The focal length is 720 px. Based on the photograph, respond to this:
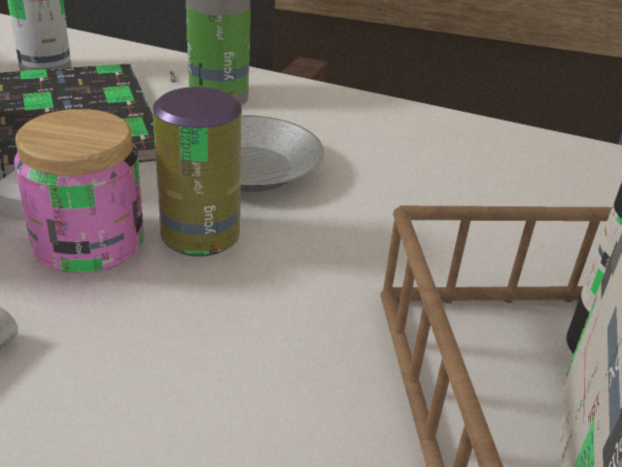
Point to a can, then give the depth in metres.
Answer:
(198, 169), 0.531 metres

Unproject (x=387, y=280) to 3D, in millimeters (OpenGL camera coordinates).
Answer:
(57, -35, -535)

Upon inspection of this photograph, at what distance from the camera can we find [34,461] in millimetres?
409

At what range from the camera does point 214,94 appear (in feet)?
1.800

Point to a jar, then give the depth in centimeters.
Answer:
(80,190), 50.5 centimeters

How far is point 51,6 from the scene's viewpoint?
31.84 inches

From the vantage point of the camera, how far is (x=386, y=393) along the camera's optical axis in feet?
1.545

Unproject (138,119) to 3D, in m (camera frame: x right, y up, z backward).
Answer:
(-0.180, 0.119, -0.747)

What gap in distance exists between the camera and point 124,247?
55.4cm

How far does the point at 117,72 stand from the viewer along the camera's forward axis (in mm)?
844

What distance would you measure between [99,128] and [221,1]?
275 mm

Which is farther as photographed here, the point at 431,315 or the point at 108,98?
the point at 108,98

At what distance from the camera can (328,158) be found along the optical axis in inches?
28.91

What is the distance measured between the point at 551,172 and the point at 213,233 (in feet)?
1.232

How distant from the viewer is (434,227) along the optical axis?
0.641 m

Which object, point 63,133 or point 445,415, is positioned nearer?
point 445,415

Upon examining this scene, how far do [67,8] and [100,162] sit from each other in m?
2.006

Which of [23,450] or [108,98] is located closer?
[23,450]

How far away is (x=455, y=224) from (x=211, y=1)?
1.129ft
